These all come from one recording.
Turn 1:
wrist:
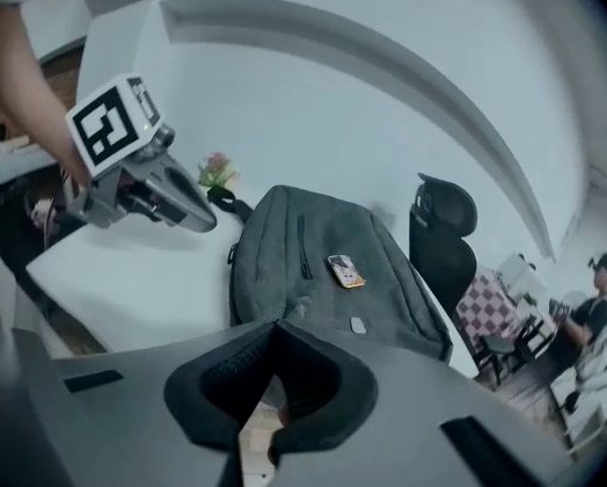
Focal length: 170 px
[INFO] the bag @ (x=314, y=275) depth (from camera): 10 inches
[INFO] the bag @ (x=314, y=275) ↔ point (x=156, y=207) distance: 9 inches
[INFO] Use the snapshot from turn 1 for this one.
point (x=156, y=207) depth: 6 inches
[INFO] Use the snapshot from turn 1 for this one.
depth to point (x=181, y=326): 6 inches
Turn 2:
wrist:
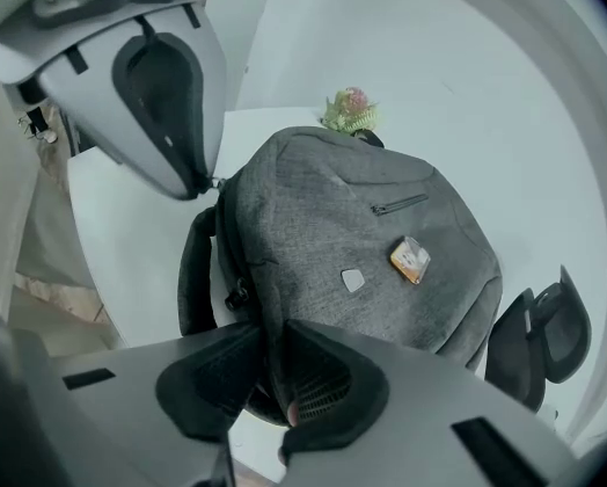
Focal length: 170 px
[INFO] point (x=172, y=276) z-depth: 4 inches
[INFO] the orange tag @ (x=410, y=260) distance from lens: 7 inches
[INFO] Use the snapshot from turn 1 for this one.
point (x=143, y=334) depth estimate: 5 inches
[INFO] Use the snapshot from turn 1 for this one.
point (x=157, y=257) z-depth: 8 inches
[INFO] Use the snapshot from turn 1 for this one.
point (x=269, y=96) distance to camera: 22 inches
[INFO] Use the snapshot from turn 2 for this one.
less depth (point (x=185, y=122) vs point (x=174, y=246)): point (x=185, y=122)
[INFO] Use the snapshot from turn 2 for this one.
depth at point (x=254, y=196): 4 inches
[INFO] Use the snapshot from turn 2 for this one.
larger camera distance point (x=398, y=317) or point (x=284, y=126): point (x=284, y=126)
